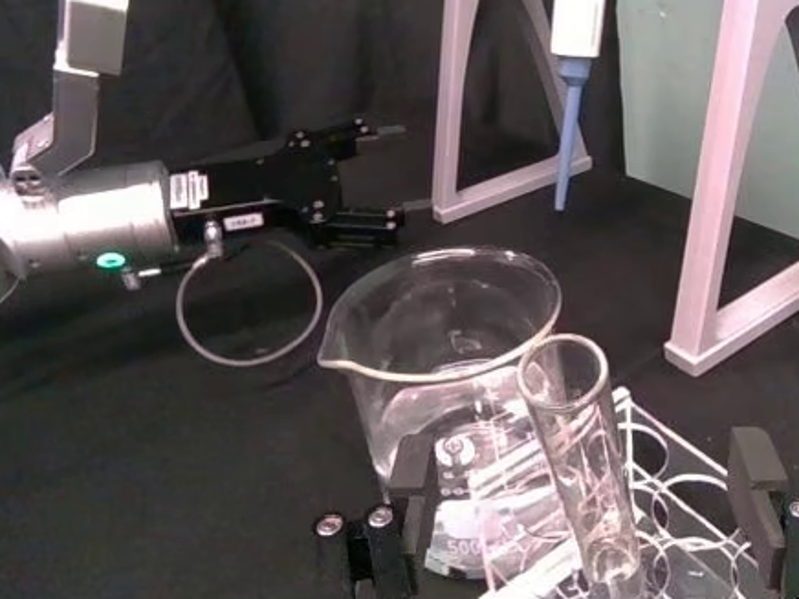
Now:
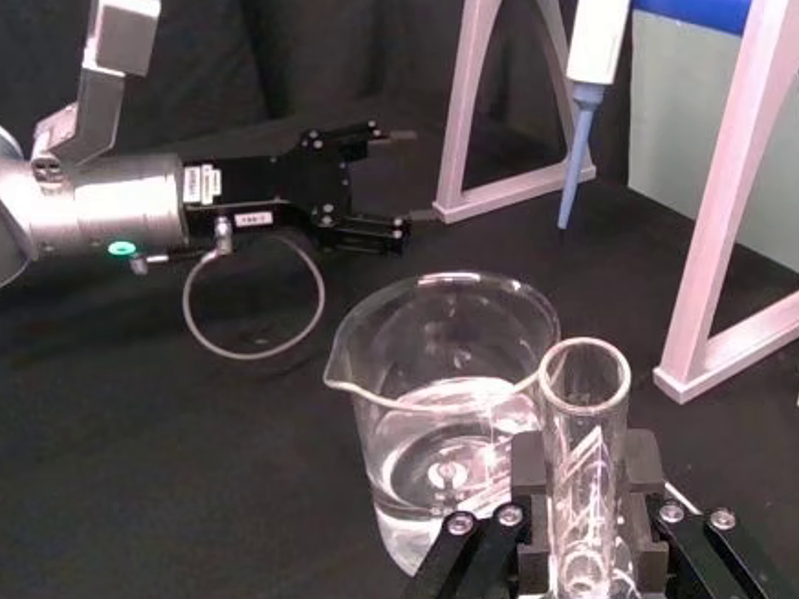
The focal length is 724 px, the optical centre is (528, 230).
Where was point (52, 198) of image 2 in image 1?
[35, 212]
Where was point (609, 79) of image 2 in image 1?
[594, 52]
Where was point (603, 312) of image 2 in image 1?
[608, 294]
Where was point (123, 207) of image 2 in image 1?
[109, 218]
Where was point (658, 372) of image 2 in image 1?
[669, 346]
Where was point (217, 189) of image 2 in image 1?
[204, 194]
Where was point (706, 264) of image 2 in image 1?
[709, 226]
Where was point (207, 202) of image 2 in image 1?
[195, 207]
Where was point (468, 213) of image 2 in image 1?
[464, 211]
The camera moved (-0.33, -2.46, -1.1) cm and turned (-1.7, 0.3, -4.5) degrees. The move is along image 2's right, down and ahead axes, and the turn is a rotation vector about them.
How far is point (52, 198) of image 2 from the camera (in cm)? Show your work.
Same point in image 1: (35, 212)
Lens distortion: small
Without the rotation = (35, 212) rotated by (1.7, -0.3, 4.5) degrees = (32, 151)
Disparity in y = 151 - 198 = -47 px
Pixels from centre = 151 - 230 = -79 px
Depth = (focal length * move down - pixels from centre * move ahead) / disparity = (724 * (-2.46) - (-79) * (-1.1)) / (-47) = (-1781.04 - 86.9) / (-47) = -1867.94 / (-47) = 39.7 cm
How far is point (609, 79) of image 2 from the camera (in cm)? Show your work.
Same point in image 1: (594, 52)
Lens distortion: small
Without the rotation = (594, 52) rotated by (1.7, -0.3, 4.5) degrees = (605, 35)
Disparity in y = 35 - 79 = -44 px
Pixels from centre = 35 - 230 = -195 px
Depth = (focal length * move down - pixels from centre * move ahead) / disparity = (724 * (-2.46) - (-195) * (-1.1)) / (-44) = (-1781.04 - 214.5) / (-44) = -1995.54 / (-44) = 45.4 cm
